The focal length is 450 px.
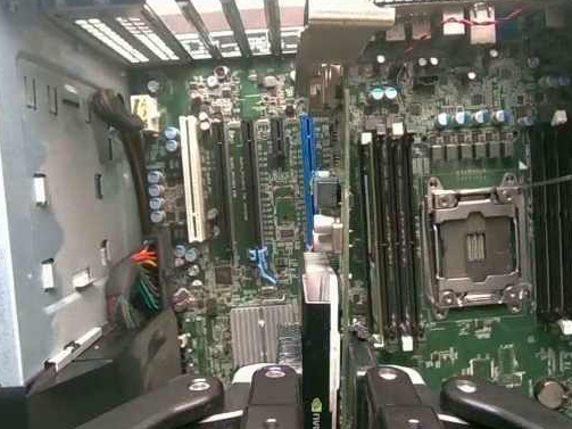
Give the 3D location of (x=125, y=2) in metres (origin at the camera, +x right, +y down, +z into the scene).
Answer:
(-0.074, -0.098, 0.206)

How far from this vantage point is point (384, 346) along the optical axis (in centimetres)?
31.4

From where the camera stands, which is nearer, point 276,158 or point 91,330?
point 91,330

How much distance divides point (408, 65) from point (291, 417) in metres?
0.28

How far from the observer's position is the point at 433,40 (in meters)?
0.30

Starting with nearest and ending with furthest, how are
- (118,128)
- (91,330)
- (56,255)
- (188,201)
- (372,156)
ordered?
(56,255) → (91,330) → (118,128) → (372,156) → (188,201)

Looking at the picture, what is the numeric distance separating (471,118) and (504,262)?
0.11m

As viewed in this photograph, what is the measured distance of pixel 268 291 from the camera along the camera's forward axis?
323 millimetres

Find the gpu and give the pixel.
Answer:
(317, 314)

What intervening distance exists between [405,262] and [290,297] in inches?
3.39

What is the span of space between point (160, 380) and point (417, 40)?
27.2 cm

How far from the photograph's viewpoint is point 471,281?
0.32m

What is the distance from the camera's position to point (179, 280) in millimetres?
324

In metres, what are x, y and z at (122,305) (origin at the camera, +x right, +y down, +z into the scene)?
(-0.092, 0.051, 0.256)

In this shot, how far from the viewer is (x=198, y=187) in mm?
309

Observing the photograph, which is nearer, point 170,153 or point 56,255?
point 56,255

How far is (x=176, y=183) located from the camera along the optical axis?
0.32 meters

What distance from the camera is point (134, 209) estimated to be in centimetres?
31.3
